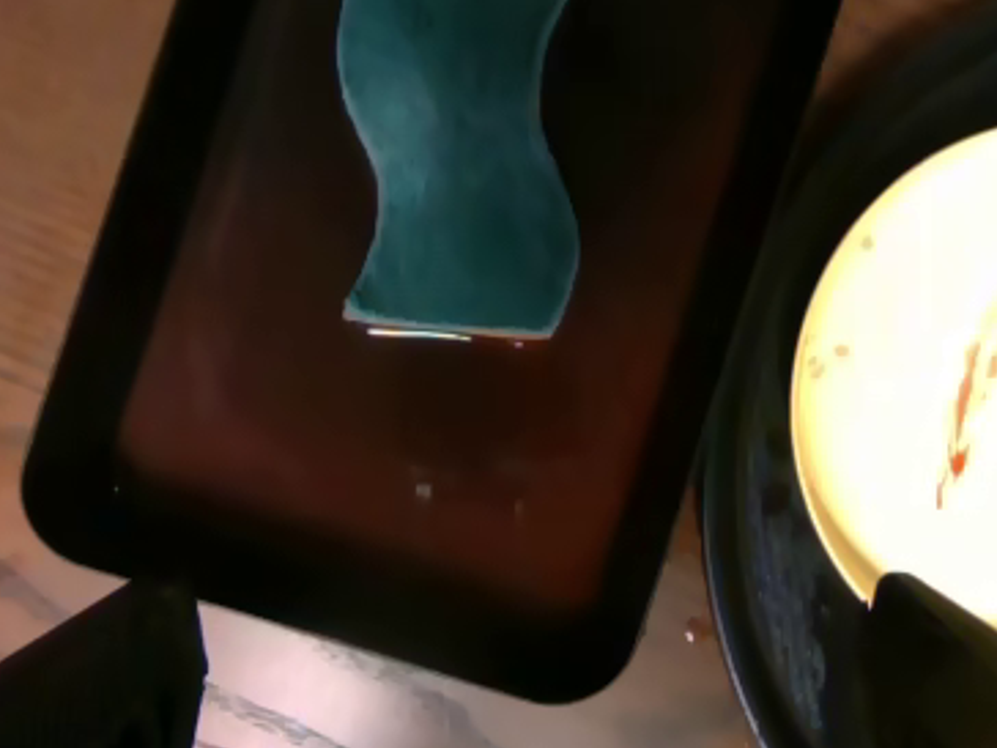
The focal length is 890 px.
Prompt: To set a cup down right next to the dark reddish rectangular tray near (x=198, y=247), which side of the image should it go on, right or left?
Response: Left.

Prompt: Which thirds line could the dark reddish rectangular tray near (x=198, y=247) reach without crossing the centre of the frame: right or left?
Response: Left.

